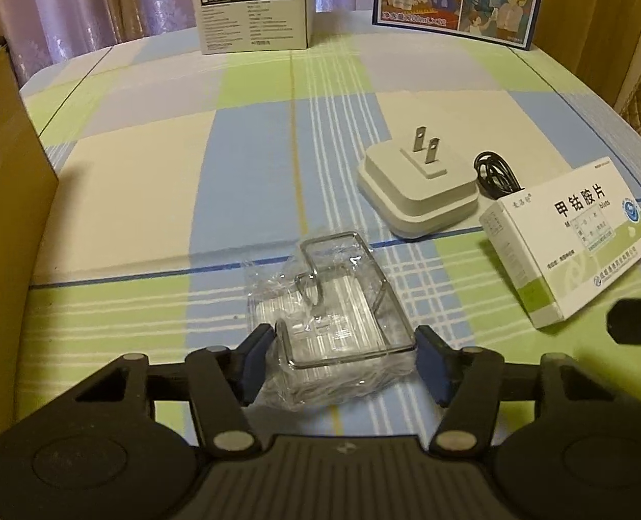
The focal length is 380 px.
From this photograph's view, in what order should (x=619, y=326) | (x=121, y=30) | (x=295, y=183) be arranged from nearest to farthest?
(x=619, y=326) → (x=295, y=183) → (x=121, y=30)

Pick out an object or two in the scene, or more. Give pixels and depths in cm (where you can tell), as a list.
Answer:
- black cable [496, 174]
- clear plastic bag [335, 319]
- white plug adapter [419, 186]: 20.5 cm
- white-green medicine box [569, 242]: 17.2 cm

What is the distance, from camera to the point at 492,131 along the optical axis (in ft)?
0.94

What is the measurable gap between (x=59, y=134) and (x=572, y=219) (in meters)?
0.45

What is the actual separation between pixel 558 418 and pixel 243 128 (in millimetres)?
293

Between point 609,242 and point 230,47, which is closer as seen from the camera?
point 609,242

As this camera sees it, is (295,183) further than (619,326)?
Yes

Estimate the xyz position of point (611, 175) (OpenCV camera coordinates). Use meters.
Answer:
(0.195, -0.055, 0.196)

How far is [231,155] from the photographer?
270 millimetres

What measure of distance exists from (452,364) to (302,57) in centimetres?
38.1

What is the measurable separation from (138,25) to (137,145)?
3.801 ft

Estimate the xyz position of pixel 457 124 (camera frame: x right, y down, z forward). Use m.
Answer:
(0.116, -0.114, 0.293)

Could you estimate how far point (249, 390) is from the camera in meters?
0.11

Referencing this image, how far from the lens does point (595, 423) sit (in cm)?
5.4

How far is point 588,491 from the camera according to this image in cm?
4.0

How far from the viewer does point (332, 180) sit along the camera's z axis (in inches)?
9.88

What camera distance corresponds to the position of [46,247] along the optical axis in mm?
221

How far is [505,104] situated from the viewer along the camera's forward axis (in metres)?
0.32
